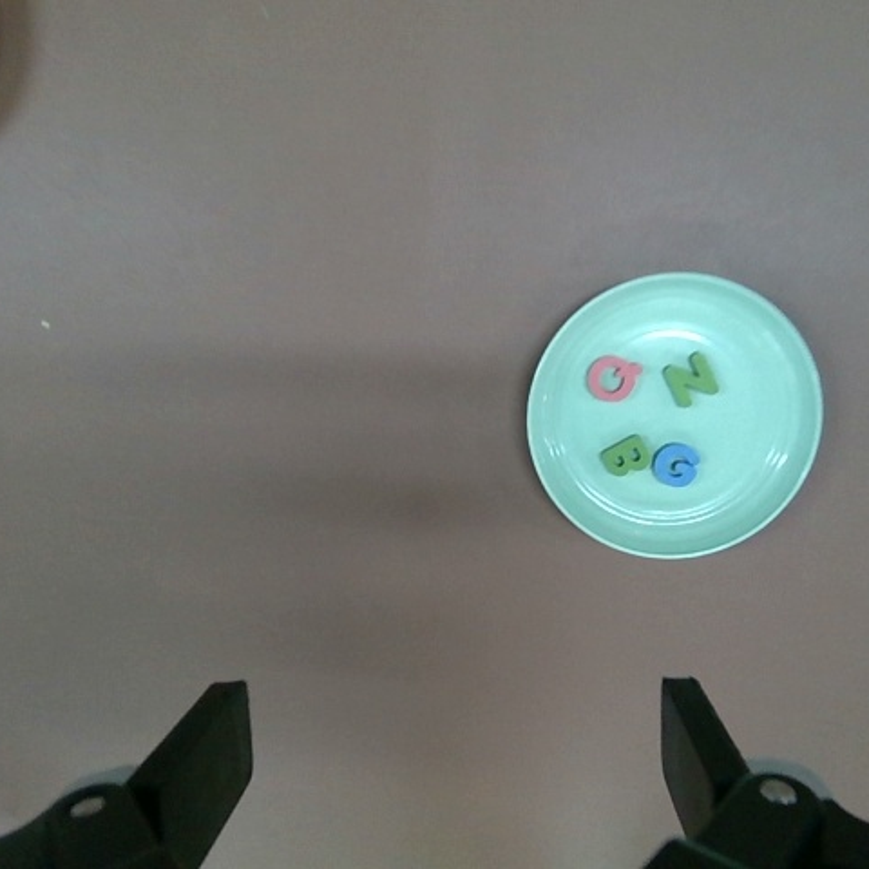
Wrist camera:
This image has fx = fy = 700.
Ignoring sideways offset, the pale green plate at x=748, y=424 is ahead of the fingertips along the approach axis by 33.5 centimeters.
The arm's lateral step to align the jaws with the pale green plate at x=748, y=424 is 18.8 centimeters to the right.
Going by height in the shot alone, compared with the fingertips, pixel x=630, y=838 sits lower.
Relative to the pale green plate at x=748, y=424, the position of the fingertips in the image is lower.
